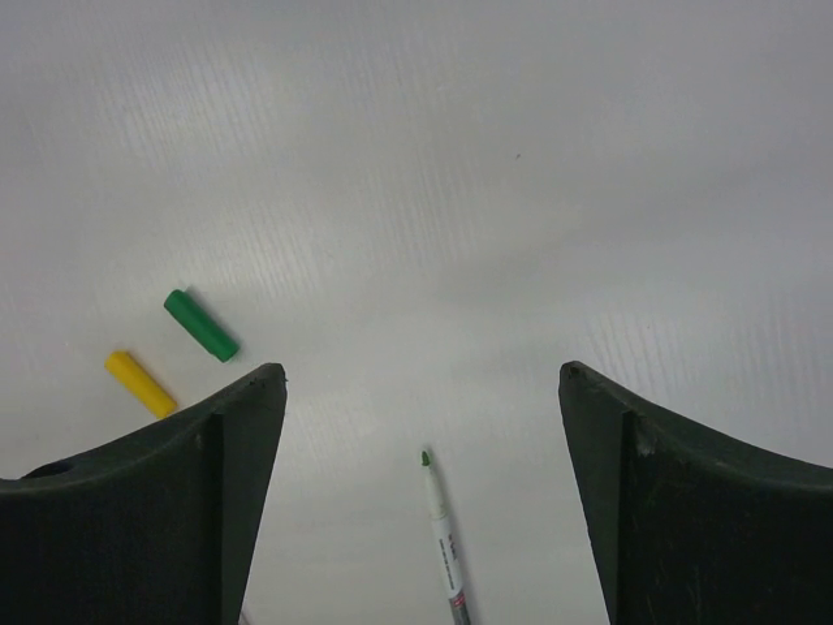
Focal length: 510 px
Want the yellow cap near (125, 370) closer to the image centre? Push it from which side, left or right?
Left.
In the camera image, which way should you move to go from the pen near (440, 521) toward the yellow cap near (125, 370), left or right?
Left.
Sweeping your gaze down the frame from its upper edge, which would you notice first, the yellow cap near (125, 370) or the pen near (440, 521)?
The yellow cap.
Zoomed in at the top of this image and scrolling down, which of the pen near (440, 521) or the yellow cap near (125, 370) comes into view first?
The yellow cap.
